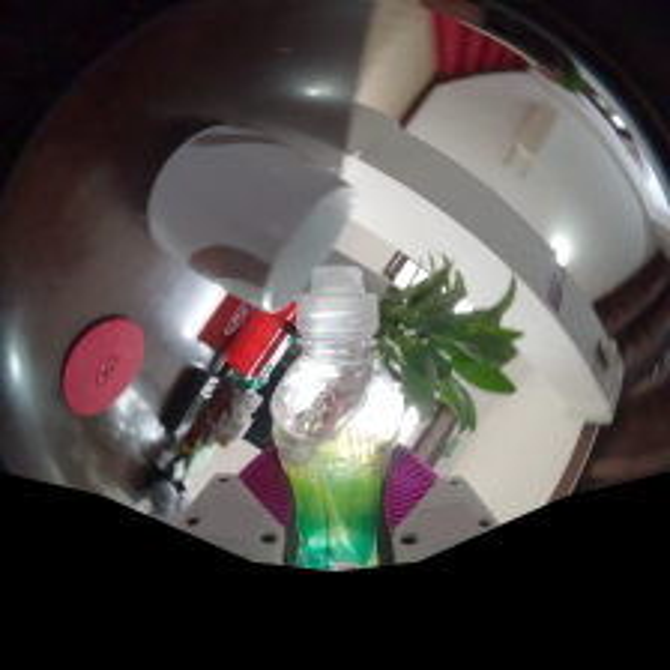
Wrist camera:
Report the depth value at the pale table located at (480, 225).
It's about 96.7 cm away.

What's the length of the vector from pixel (509, 300) to the pale table located at (480, 225)?
The distance is about 68.8 cm.

Out of pixel (219, 168) and pixel (509, 300), which one is the farther away?
The farther one is pixel (509, 300).

Find the distance between pixel (183, 157) and pixel (503, 417).
Around 376.1 cm, point to point.

Guess how far pixel (518, 154) is from the lens.
I'd estimate 164.0 cm.

Estimate the camera's range to pixel (503, 417).
281.4 cm or so.

